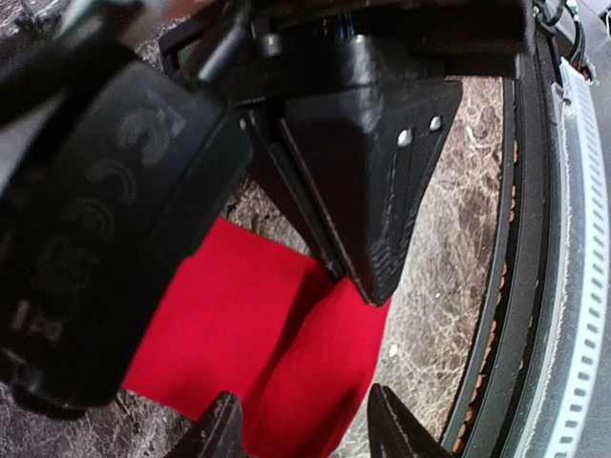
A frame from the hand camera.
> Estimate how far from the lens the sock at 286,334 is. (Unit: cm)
12.3 cm
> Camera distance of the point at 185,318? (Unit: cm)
11.7 cm
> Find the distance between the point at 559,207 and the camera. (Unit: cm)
17.2 cm
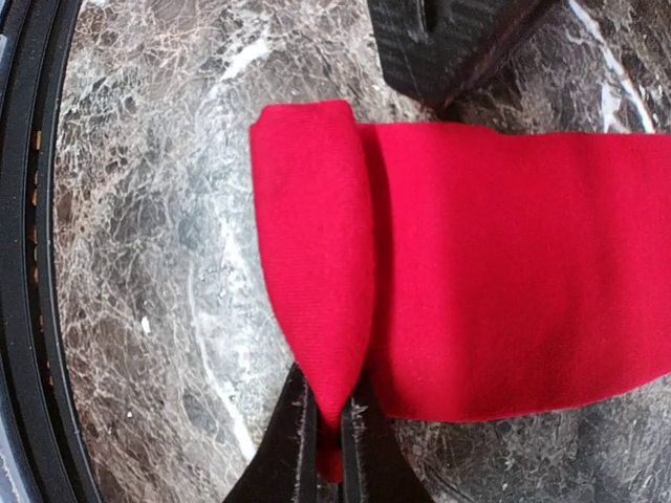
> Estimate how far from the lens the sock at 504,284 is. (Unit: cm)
8.6 cm
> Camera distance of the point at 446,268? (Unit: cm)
8.6 cm
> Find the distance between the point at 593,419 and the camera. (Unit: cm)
8.6 cm
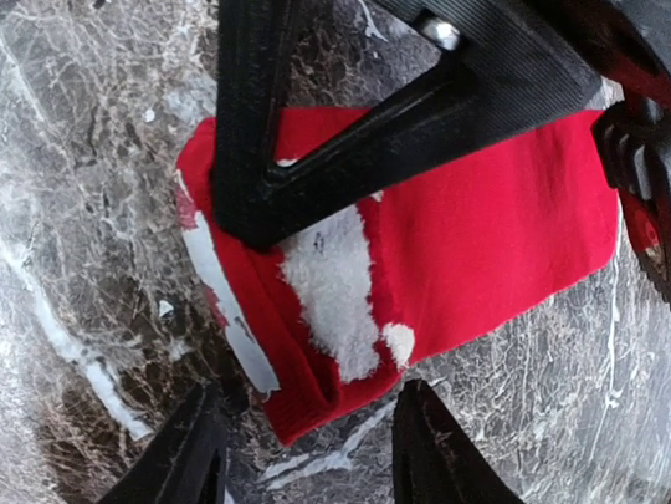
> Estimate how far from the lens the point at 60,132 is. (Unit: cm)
8.2 cm
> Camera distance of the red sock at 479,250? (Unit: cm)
14.8 cm
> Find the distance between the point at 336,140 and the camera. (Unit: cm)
8.5 cm
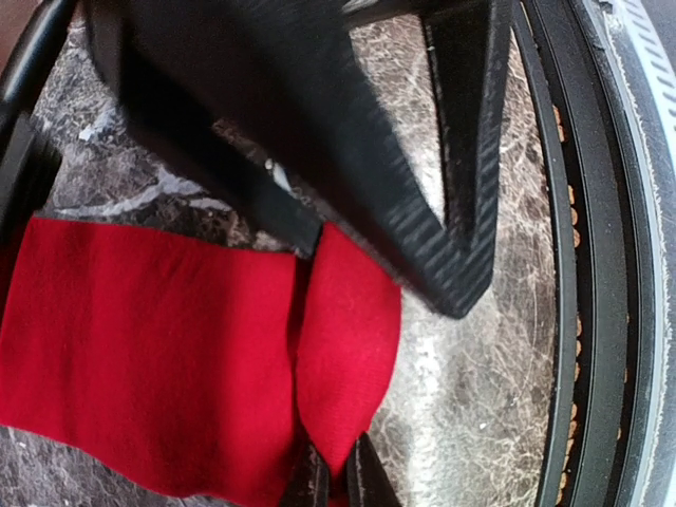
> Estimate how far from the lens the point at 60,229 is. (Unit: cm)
10.0 cm
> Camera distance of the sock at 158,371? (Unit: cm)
9.4 cm
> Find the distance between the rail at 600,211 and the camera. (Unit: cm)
11.6 cm
